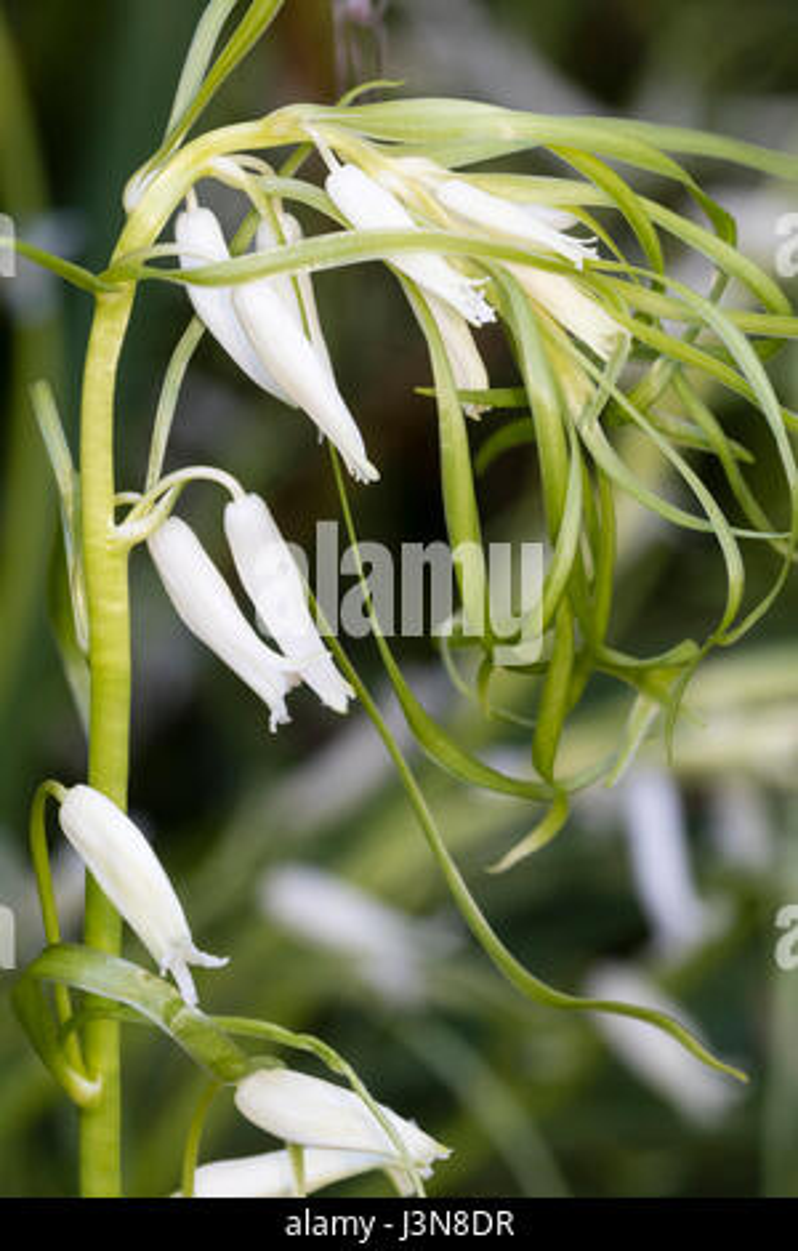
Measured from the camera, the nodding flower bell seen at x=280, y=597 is 173 mm away.
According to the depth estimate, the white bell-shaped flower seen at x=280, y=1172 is 184 mm from the camera.
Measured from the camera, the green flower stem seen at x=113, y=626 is 166 mm away.
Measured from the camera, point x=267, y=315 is 166 mm away.
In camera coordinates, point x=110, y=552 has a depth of 167 mm.
